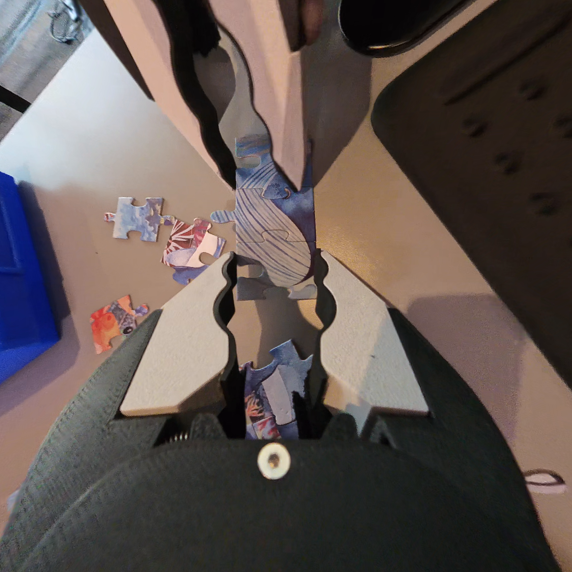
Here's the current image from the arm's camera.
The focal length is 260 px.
Input: Distance between the spot at pixel (376, 406) and the spot at pixel (242, 213) please
In cm, please. Return JSON.
Output: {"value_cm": 12.4}
Input: Which one's further back, the spot at pixel (242, 213) or the spot at pixel (432, 153)? Return JSON.
Output: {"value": "spot at pixel (242, 213)"}
Input: What is the range offset of the spot at pixel (310, 278) behind the spot at pixel (376, 406)? In cm, please. Return JSON.
Output: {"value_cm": 8.8}
Input: I need the actual distance from the spot at pixel (432, 153) to the spot at pixel (228, 379), not the on-screen one. In cm, please. Return JSON.
Output: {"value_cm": 13.3}
